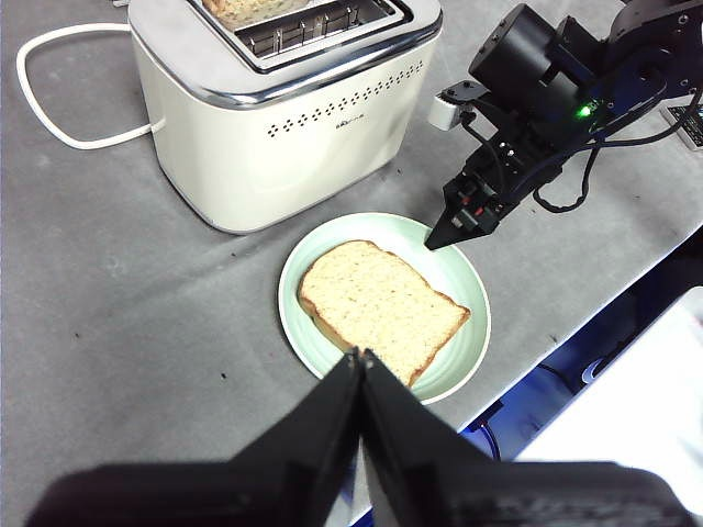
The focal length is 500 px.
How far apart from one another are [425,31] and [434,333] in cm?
26.0

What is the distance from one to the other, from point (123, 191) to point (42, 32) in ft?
0.87

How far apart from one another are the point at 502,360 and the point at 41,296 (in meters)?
0.42

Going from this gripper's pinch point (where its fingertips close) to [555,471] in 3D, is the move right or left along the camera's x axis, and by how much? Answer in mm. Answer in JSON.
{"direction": "right", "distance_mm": 22}

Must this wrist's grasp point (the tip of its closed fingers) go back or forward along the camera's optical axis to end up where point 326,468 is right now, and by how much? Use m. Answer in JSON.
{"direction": "back", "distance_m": 0.052}

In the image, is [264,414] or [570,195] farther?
[570,195]

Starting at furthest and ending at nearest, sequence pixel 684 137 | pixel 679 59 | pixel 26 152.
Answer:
pixel 684 137, pixel 26 152, pixel 679 59

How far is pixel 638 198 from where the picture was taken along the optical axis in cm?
62.7

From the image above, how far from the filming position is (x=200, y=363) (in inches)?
16.74

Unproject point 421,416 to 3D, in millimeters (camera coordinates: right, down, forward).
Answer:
(11, 28, 93)

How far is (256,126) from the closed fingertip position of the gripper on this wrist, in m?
0.28

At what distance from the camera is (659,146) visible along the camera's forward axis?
687 millimetres

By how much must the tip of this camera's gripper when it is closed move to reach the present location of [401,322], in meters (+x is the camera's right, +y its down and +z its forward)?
(0.038, 0.027, 0.323)

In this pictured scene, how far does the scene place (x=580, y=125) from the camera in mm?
362

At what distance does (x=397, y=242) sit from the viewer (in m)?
0.52

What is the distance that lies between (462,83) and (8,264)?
420 mm

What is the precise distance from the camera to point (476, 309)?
19.10 inches

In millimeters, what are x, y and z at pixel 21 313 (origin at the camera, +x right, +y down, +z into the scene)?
(-284, 42, 420)

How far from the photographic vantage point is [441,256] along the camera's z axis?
0.51m

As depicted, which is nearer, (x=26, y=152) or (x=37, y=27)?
(x=26, y=152)

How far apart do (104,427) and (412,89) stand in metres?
0.39

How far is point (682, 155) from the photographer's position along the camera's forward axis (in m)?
0.69

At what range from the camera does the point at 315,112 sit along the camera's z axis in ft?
1.28

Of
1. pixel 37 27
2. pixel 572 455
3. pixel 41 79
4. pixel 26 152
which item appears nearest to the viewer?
pixel 572 455

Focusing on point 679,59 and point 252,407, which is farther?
point 252,407

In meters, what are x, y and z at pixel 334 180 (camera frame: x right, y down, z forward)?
(-0.025, -0.084, 0.503)

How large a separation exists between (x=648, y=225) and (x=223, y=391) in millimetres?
521
